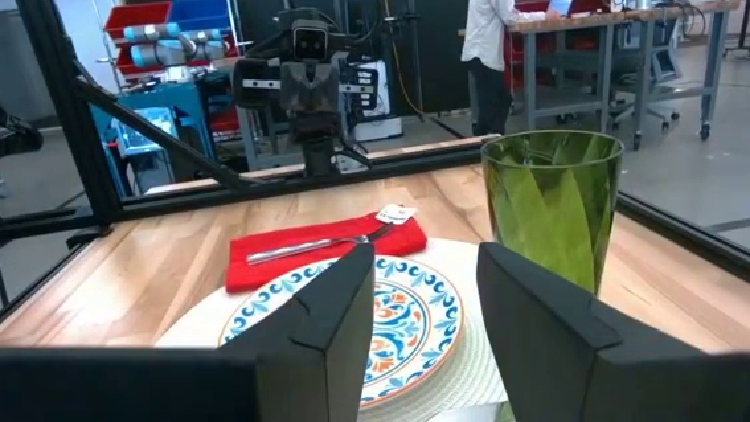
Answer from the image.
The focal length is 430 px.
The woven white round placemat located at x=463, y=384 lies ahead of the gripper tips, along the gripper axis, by 13.6 centimeters.
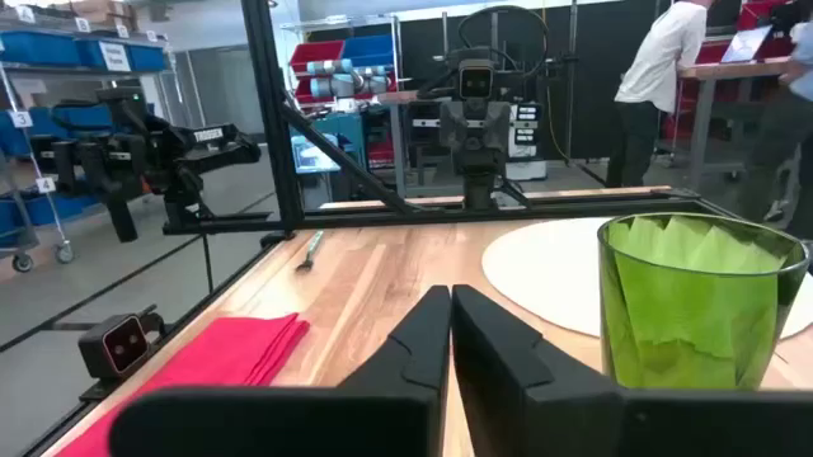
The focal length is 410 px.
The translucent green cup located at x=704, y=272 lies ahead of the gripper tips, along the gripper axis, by 6.1 centimeters.
